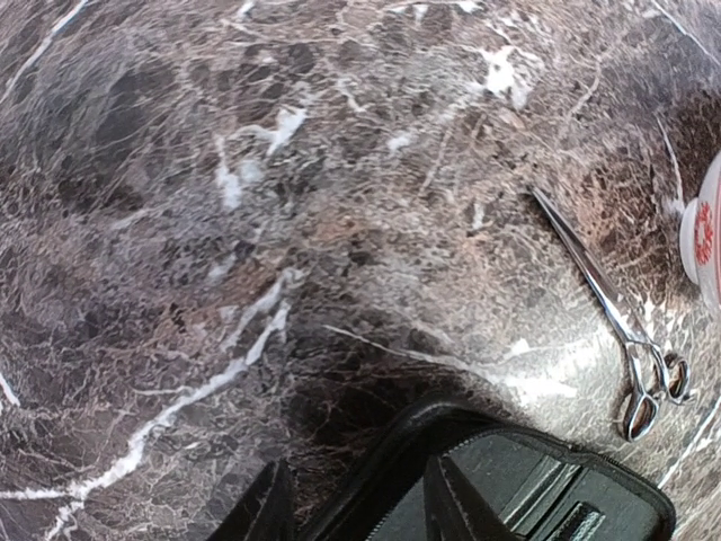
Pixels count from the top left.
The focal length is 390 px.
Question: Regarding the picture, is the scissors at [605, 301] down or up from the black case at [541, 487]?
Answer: up

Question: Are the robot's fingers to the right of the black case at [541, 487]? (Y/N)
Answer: N

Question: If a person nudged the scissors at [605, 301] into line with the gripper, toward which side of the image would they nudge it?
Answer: left

